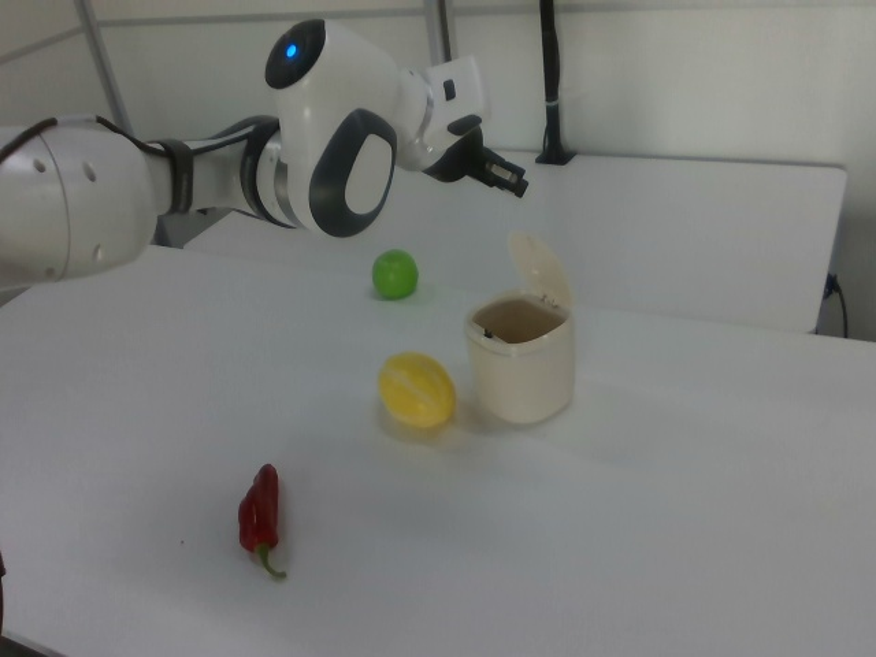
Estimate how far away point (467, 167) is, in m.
0.86
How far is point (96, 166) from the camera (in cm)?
56.0
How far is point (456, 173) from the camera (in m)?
0.86
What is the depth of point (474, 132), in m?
0.85
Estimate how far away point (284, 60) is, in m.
0.71
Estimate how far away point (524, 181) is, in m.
0.97
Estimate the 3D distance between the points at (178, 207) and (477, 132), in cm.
30.9
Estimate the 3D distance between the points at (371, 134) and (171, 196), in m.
0.18
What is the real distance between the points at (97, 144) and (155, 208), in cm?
6.0
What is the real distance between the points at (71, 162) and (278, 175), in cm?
21.3
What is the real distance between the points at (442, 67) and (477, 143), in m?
0.09
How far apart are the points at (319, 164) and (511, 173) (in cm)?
24.4
